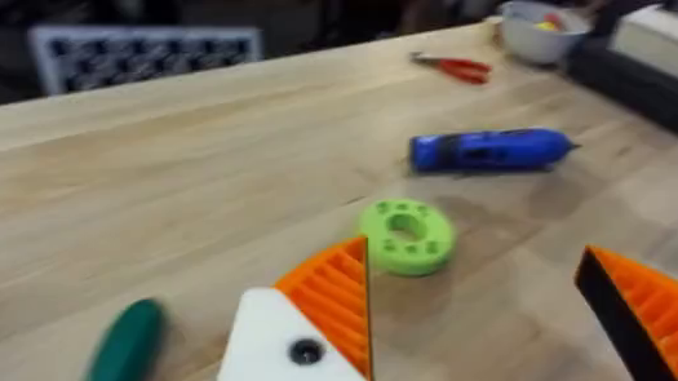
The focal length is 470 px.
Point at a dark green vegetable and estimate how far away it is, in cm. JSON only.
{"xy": [124, 359], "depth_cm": 29.6}
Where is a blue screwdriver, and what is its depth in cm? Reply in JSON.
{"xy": [487, 147], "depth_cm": 52.7}
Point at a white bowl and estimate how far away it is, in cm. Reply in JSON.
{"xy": [543, 31], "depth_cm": 76.5}
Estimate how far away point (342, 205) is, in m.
0.473
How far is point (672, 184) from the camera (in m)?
0.598
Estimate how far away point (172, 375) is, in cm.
31.9
